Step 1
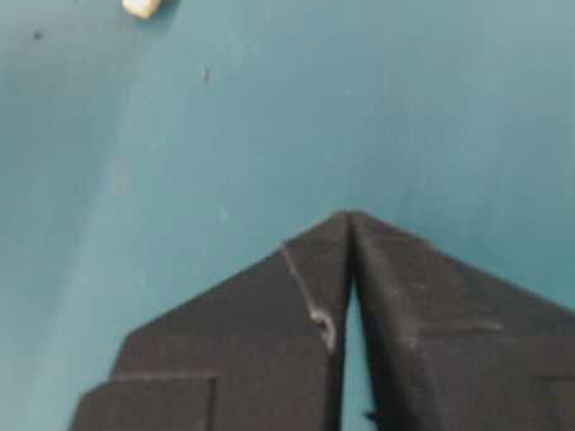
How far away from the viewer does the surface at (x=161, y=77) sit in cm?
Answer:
19.4
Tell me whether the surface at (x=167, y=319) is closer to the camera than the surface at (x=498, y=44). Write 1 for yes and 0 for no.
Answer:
1
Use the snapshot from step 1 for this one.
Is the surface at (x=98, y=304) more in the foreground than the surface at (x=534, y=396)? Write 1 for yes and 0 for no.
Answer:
0
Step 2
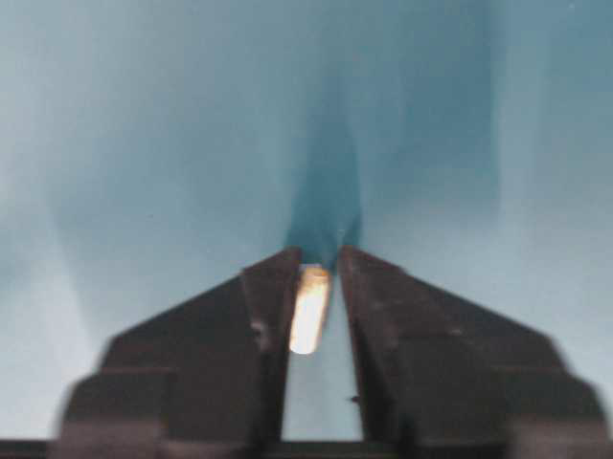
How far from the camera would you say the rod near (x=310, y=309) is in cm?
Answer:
16.2
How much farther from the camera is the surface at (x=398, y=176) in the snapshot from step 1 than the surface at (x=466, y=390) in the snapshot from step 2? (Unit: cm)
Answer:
11.2
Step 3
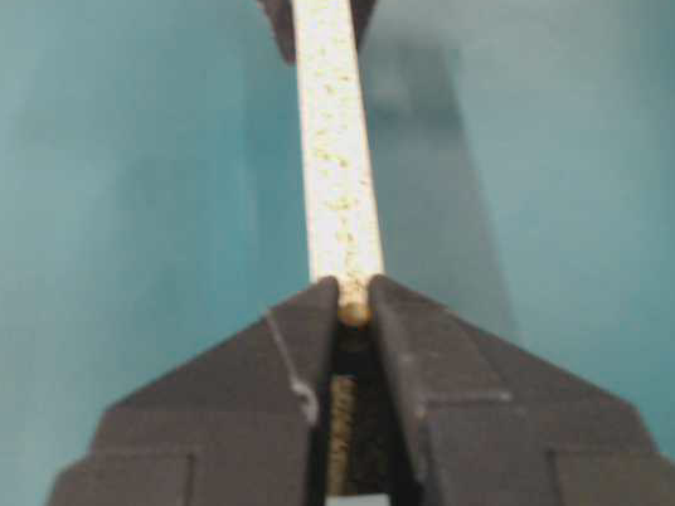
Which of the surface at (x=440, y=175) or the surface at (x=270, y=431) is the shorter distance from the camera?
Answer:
surface at (x=270, y=431)
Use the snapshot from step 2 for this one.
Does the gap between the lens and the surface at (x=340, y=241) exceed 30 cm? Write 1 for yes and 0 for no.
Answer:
0
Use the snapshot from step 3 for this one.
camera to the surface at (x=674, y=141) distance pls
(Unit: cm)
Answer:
21.7
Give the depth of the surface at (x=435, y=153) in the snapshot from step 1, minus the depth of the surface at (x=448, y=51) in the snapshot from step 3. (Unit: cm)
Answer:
-4.2
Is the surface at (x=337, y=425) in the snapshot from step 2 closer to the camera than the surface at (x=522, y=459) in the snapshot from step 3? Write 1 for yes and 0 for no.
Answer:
0
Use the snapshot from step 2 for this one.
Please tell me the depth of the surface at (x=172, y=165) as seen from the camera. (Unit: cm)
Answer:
15.6
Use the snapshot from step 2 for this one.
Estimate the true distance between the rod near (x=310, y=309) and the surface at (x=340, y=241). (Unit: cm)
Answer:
1.9
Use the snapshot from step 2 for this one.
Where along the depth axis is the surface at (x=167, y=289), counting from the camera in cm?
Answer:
17.0
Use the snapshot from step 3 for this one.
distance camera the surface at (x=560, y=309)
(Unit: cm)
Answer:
19.1
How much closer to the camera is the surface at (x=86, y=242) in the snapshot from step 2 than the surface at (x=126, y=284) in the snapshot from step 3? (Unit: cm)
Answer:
3.2
